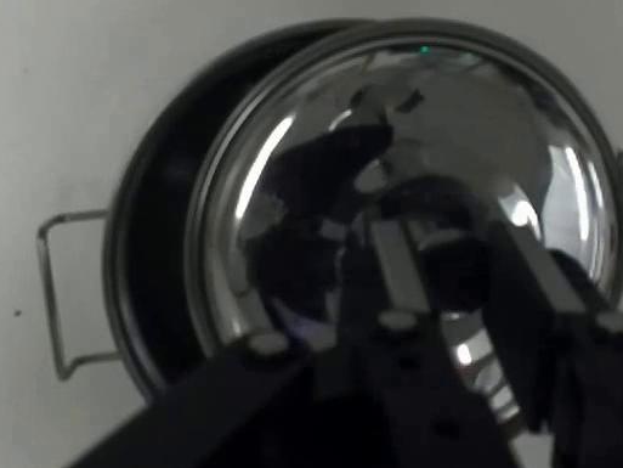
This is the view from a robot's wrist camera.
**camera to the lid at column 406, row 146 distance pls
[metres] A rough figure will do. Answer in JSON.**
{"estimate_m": 0.19}

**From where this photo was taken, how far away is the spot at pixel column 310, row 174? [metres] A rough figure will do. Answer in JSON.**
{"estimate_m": 0.18}

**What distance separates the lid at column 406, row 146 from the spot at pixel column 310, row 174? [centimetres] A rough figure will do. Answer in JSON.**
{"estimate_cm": 2}

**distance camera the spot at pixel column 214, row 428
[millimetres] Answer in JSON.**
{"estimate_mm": 104}

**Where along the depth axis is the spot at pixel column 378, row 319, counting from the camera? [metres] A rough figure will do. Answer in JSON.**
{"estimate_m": 0.13}

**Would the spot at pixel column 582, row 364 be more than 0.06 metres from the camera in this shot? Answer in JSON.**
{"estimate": true}

